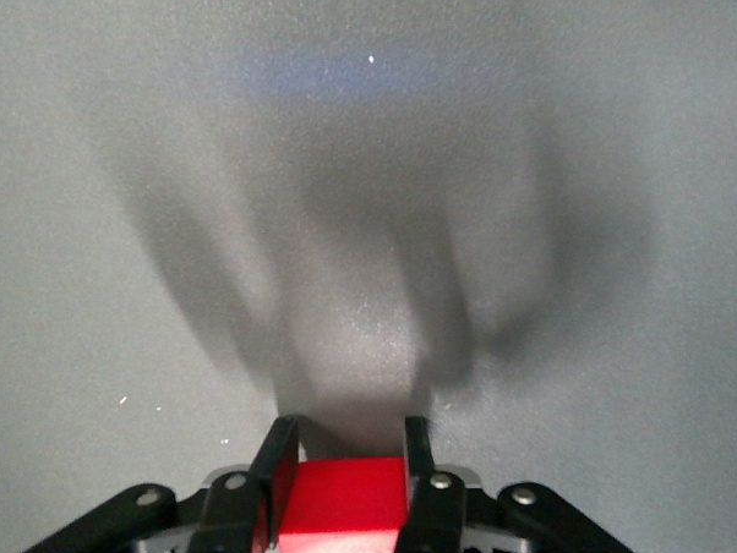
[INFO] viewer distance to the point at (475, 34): 11.0 cm
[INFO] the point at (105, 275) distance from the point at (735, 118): 17.2 cm
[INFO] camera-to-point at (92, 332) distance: 14.9 cm
